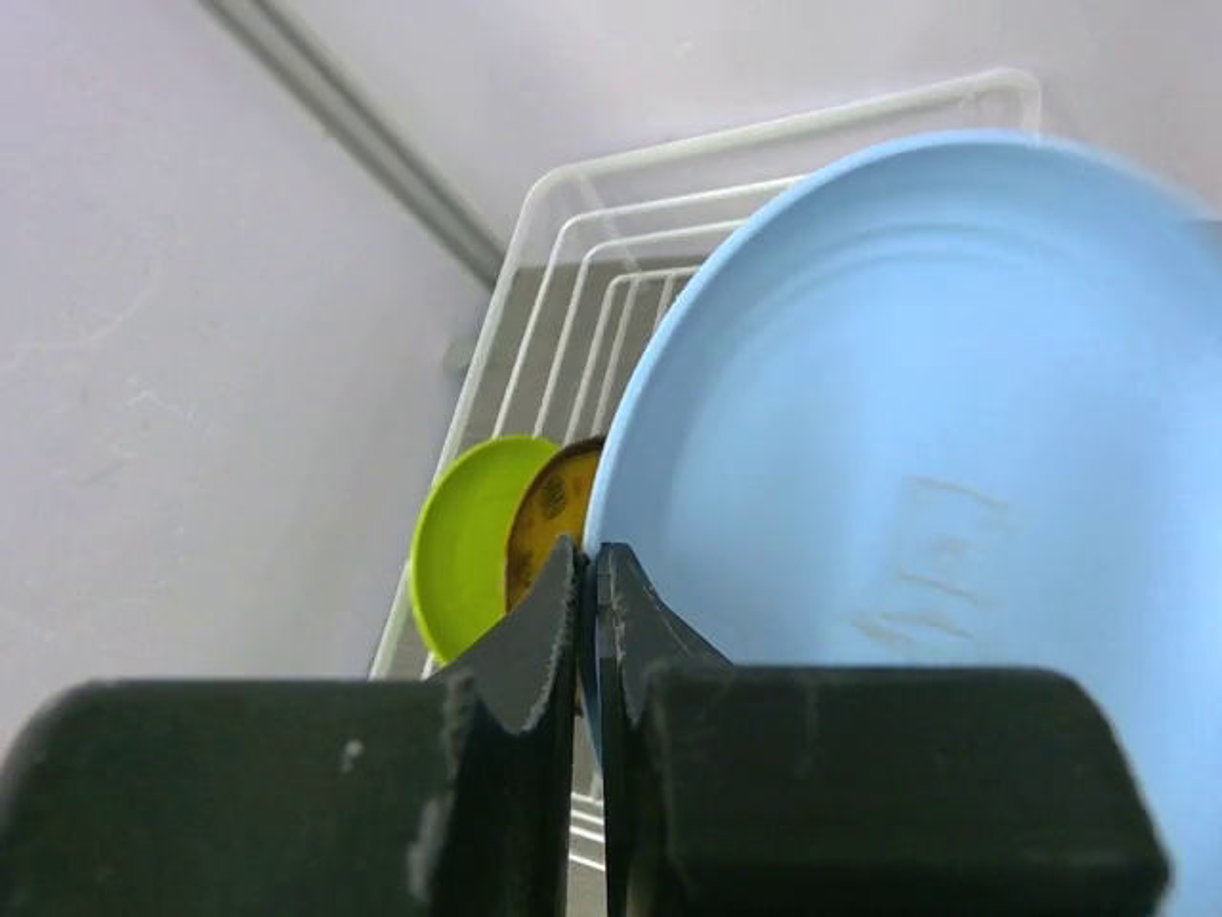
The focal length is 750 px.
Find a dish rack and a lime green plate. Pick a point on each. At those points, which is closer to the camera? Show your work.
Dish rack: pixel (611, 251), depth: about 58.2 cm
Lime green plate: pixel (463, 562), depth: about 41.4 cm
Compare the depths: 41.4 < 58.2
Closer: lime green plate
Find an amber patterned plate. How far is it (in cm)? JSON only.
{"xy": [550, 501], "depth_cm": 39.1}
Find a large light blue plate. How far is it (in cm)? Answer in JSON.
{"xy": [917, 480], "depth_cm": 18.1}
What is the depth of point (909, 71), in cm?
38.1
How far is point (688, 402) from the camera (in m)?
0.168
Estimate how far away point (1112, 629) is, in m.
0.177
